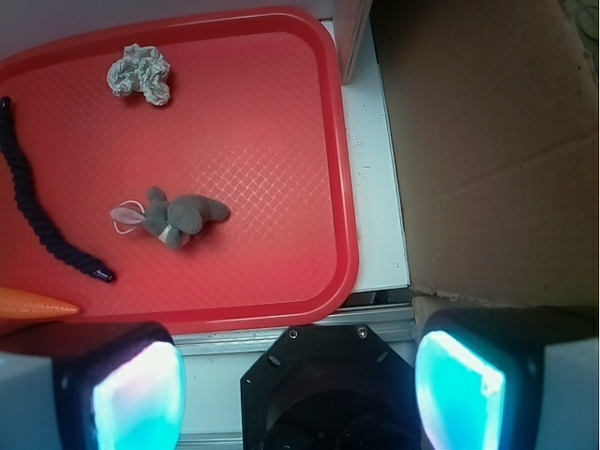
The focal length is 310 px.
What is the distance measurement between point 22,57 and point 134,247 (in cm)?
25.0

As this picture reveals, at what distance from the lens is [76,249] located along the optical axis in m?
0.292

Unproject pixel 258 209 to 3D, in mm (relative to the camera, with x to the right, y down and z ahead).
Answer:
(-26, -19, 296)

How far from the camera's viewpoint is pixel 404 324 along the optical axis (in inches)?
11.37

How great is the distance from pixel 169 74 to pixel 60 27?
125 millimetres

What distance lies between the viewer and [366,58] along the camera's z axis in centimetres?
30.1

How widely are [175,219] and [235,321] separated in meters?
0.105

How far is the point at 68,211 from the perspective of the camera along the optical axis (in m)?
0.296

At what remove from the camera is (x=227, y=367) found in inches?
11.46

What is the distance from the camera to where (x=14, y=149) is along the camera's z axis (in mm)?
301

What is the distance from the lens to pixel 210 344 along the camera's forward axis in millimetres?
289

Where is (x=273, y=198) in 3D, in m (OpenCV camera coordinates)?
(-0.011, -0.030, 0.297)

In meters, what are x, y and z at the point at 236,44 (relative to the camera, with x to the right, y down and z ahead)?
(-0.049, -0.188, 0.307)

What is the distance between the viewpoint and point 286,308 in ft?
0.934

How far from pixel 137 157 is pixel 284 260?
0.176 m

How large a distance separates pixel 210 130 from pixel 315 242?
149mm

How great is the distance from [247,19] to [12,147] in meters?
0.279

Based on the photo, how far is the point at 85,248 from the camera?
294 mm
